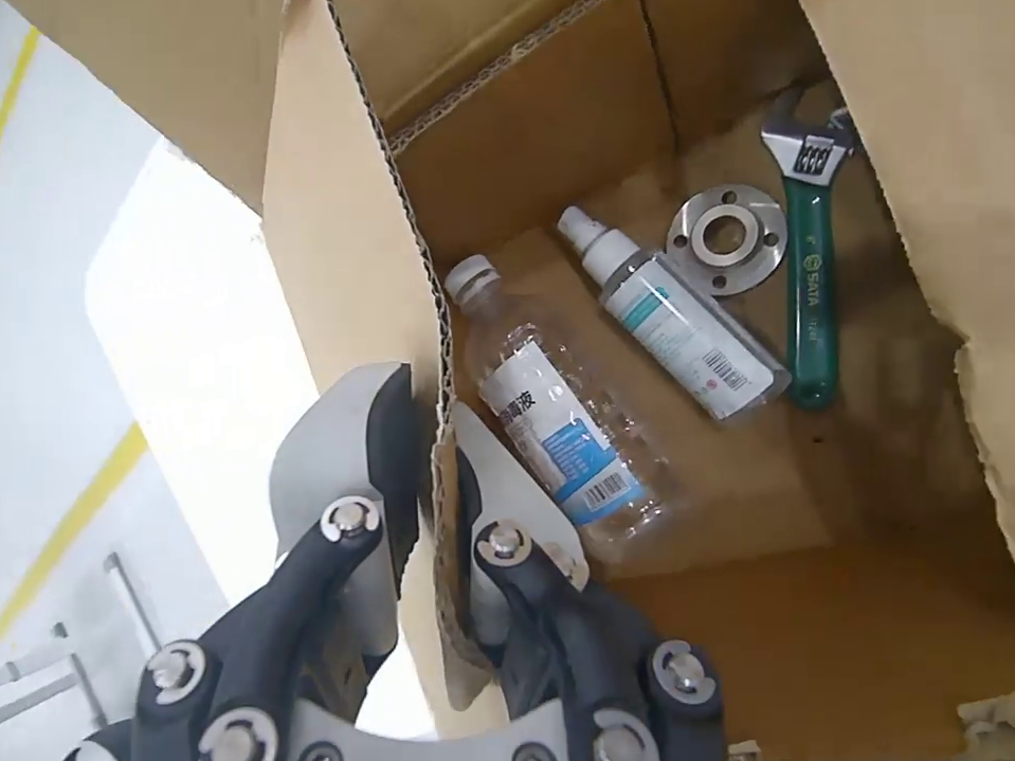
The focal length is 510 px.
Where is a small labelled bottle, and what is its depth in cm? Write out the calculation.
Position in the image: (722, 365)
Edge pixels: (567, 208), (760, 404)
Size in the image = sqrt((760 - 567)**2 + (404 - 208)**2) = 275 px
True size ~ 13.4 cm
Depth = focal length * true size / size in the image = 510 * 13.4 / 275 = 24.9 cm
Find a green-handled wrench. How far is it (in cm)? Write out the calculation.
Position in the image: (807, 151)
Edge pixels: (808, 125), (835, 391)
Size in the image = sqrt((835 - 808)**2 + (391 - 125)**2) = 267 px
True size ~ 12.1 cm
Depth = focal length * true size / size in the image = 510 * 12.1 / 267 = 23.1 cm
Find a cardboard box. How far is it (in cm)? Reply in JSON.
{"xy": [562, 28], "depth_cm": 15.0}
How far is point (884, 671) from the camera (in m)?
0.155
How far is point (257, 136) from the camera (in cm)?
16.4
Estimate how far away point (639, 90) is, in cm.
19.0
